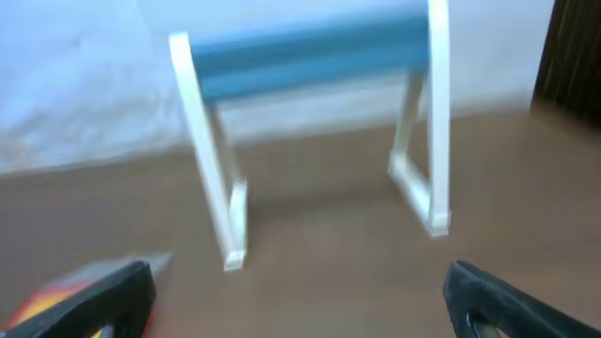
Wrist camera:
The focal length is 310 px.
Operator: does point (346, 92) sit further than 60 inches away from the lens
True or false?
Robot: false
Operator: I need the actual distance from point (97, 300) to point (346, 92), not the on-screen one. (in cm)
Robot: Roughly 64.8 centimeters in a straight line.
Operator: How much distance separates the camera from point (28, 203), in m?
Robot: 0.602 meters from the camera.
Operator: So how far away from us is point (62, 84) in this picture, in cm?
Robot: Around 61.9 centimeters.
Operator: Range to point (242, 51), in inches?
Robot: 13.3 inches, roughly.
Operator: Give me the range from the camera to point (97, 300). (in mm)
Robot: 75 millimeters, roughly.
